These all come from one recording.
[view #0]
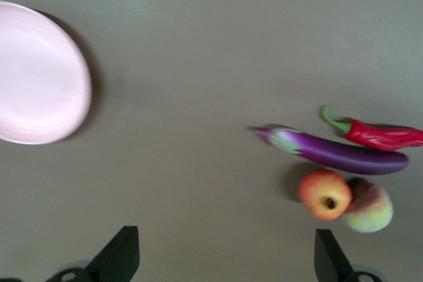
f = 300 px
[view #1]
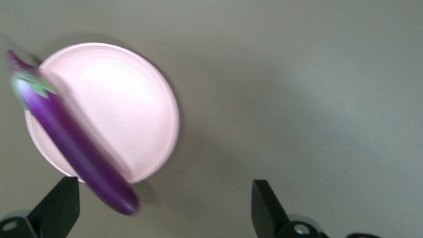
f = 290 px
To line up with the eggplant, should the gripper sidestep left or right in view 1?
Left.
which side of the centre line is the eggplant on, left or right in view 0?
Right.
